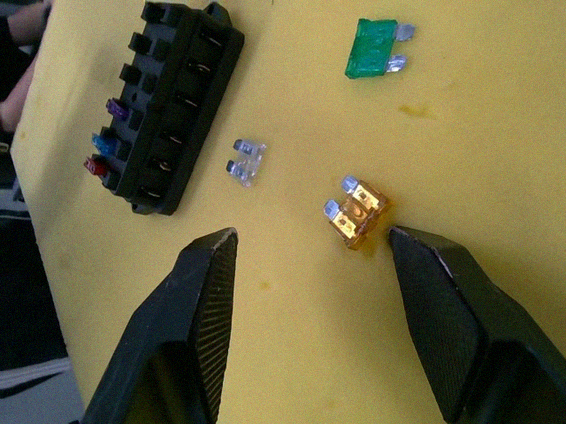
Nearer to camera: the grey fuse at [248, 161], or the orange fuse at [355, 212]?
The orange fuse
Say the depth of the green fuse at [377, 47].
0.106 m
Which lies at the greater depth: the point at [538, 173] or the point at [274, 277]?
The point at [274, 277]
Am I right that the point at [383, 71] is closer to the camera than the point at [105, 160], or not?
Yes
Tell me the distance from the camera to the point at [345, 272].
0.107 m
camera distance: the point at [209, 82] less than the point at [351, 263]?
No
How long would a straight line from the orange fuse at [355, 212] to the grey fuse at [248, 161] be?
0.055 m
